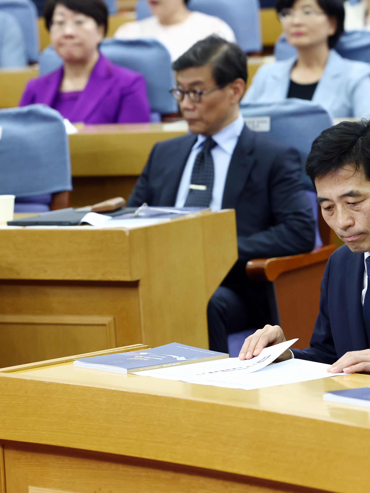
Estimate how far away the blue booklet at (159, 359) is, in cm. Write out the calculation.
Edges: (73, 363), (226, 355)
Physical size ≈ 36.2 cm
Size in pixels = √((226 − 73)² + (363 − 355)²) = 153 px
Focal length ≈ 3570 px
Distance = focal length × physical size / size in pixels = 3570 × 36.2 / 153 = 844.7 cm
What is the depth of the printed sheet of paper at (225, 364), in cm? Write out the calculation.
Edges: (135, 373), (297, 340)
Physical size ≈ 38.5 cm
Size in pixels = √((297 − 135)² + (373 − 340)²) = 165 px
Distance = focal length × physical size / size in pixels = 3570 × 38.5 / 165 = 833.0 cm
